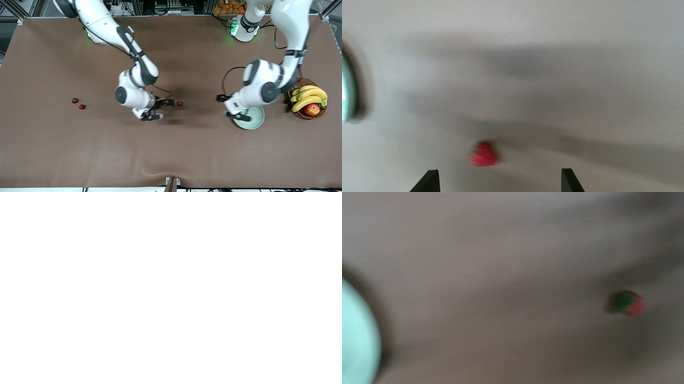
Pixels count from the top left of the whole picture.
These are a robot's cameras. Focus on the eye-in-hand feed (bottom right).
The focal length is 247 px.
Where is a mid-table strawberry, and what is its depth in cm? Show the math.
Pixel: (629, 302)
Edges: (625, 314), (628, 290)
Apparent span = √((628 − 625)² + (314 − 290)²) = 24 px
Real span ≈ 3.1 cm
Depth = focal length × real span ÷ apparent span = 247 × 3.1 ÷ 24 = 31.9 cm
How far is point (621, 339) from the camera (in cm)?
35.4
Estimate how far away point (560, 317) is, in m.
0.33
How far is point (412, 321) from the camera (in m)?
0.29
